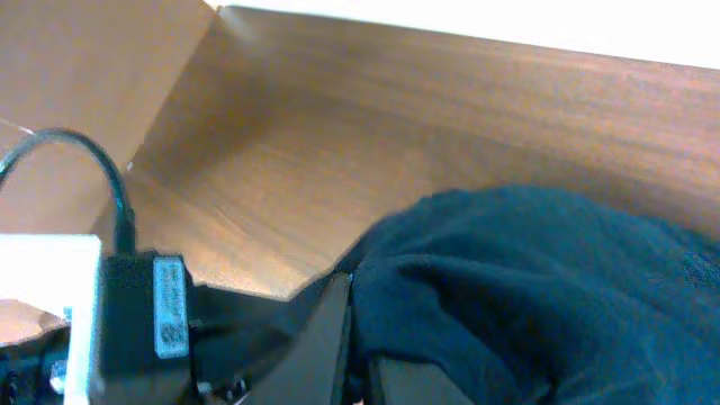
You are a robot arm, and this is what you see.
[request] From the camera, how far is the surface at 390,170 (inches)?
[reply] I'd say 20.7 in.
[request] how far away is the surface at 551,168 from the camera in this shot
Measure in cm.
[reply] Maybe 43.7 cm.
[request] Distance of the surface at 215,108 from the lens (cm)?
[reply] Looks like 74.0 cm.
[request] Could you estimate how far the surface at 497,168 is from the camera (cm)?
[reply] 46.4 cm from the camera.
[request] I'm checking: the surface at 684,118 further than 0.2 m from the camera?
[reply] Yes.
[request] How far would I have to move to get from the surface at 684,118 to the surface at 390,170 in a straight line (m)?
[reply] I get 0.340 m.
